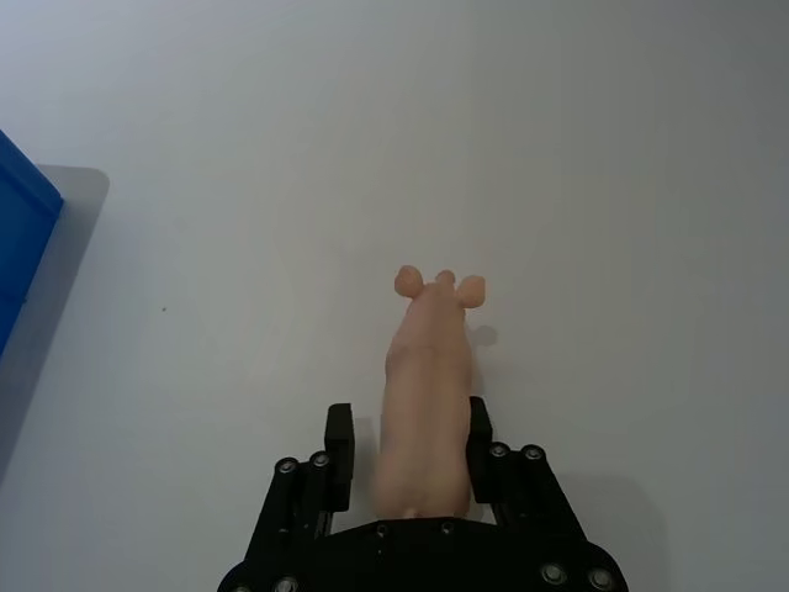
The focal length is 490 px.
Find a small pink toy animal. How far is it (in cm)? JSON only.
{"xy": [424, 382], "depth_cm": 15.5}
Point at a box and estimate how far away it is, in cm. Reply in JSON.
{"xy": [20, 234], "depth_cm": 21.3}
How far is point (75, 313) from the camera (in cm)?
21.7
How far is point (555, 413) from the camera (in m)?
0.187
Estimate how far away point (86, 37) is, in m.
0.316
